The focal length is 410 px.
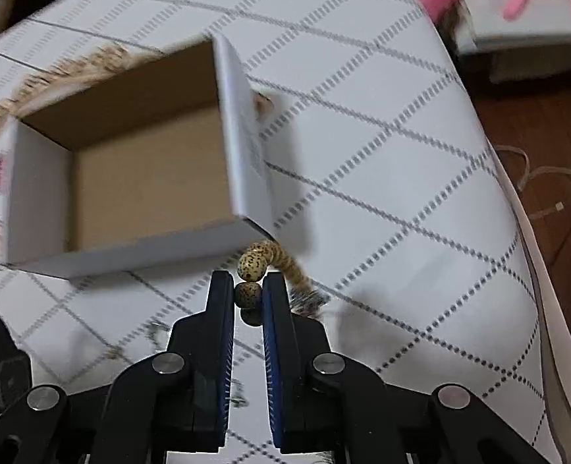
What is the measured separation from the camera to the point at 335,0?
0.961 ft

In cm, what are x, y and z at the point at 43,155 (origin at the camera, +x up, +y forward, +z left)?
(5.8, 28.3, 19.5)

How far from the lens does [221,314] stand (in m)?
0.103

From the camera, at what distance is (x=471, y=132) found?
0.821ft

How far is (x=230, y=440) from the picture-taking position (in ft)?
0.802

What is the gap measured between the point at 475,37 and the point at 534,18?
0.126 metres

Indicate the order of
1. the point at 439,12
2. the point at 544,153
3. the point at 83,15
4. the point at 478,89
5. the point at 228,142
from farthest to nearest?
the point at 478,89
the point at 544,153
the point at 439,12
the point at 83,15
the point at 228,142

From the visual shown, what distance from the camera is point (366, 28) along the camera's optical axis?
0.925ft

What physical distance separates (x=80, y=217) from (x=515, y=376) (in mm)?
338

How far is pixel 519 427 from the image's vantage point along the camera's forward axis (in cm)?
20.5

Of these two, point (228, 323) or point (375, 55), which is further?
point (375, 55)

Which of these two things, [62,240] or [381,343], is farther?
[62,240]

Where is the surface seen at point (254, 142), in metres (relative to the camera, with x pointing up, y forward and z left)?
(0.055, 0.248, 0.019)

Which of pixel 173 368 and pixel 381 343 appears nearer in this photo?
pixel 173 368

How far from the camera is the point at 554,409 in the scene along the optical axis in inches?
8.70

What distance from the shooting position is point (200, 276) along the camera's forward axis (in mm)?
272

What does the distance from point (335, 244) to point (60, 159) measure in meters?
0.238

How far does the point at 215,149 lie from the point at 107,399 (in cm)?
23.6

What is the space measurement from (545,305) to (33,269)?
0.379 metres

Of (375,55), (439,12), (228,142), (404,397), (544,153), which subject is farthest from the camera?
(544,153)

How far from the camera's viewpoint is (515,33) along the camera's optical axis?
498 mm

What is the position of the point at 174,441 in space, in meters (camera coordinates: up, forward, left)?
(-0.041, 0.069, 0.020)

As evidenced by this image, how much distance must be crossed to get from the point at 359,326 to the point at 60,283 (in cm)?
23.5
